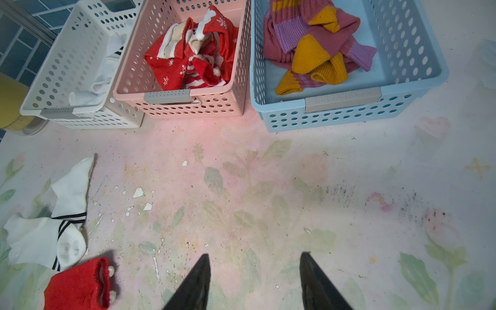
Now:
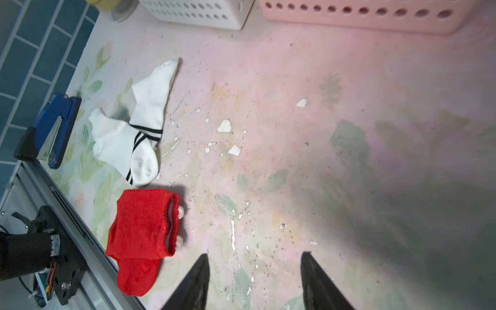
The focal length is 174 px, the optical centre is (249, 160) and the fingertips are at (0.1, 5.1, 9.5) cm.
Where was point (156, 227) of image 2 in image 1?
[89, 293]
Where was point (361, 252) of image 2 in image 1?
[230, 237]
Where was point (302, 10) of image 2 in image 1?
[171, 114]
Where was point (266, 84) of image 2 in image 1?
[162, 157]
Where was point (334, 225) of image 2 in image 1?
[215, 228]
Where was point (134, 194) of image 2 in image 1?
[64, 275]
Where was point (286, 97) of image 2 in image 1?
[175, 162]
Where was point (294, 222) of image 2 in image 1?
[193, 237]
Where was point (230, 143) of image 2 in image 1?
[144, 203]
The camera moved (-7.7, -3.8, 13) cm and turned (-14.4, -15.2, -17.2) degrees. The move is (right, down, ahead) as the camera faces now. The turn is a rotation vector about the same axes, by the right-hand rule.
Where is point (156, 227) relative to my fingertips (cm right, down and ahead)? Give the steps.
Match in image 1: (89, 293)
Lens distortion: small, but non-square pixels can throw off triangulation
Depth ≈ 22.4 cm
Right of the camera ≈ -12.0 cm
Down from the camera ≈ 8.0 cm
From the fingertips = (right, down, depth) - fingertips = (-12.0, 8.0, 22.4) - (0.1, 5.1, 9.5) = (-12.1, 2.9, 12.9) cm
Between the fingers? no
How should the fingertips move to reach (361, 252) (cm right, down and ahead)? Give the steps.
Match in image 1: (230, 237)
Lens distortion: small
With the camera's turn undone = (230, 237) rotated by (14.4, 15.2, 17.2) degrees = (262, 187)
Parallax in x = 262 - 361 = -99 px
Pixels from centre = 262 - 249 = 13 px
Depth = (focal length × move right - pixels from centre × move ahead) / parallax = (174 × (-7.7) - 13 × 13) / (-99) = (-1339.8 - 169) / (-99) = -1508.8 / (-99) = 15.2 cm
Right of the camera ≈ 9.7 cm
Down from the camera ≈ 7.5 cm
From the fingertips = (right, down, depth) - fingertips = (9.7, 7.5, 15.2) - (0.1, 5.1, 9.5) = (9.6, 2.4, 5.7) cm
Between the fingers? no
